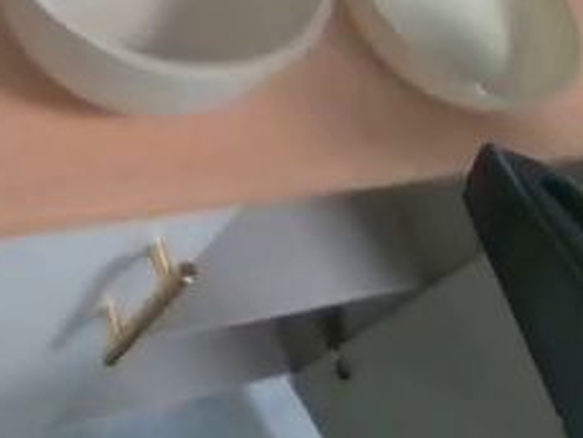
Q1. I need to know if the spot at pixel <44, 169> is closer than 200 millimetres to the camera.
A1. No.

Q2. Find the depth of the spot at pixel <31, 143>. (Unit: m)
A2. Approximately 0.295 metres.

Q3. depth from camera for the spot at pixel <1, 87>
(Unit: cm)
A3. Approximately 30.1 centimetres.

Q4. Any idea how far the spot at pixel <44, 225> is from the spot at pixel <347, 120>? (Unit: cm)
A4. Approximately 16.1 centimetres.

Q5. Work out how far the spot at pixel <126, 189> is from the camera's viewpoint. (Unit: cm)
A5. Approximately 30.5 centimetres.

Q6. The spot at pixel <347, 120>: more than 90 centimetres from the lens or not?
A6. No.

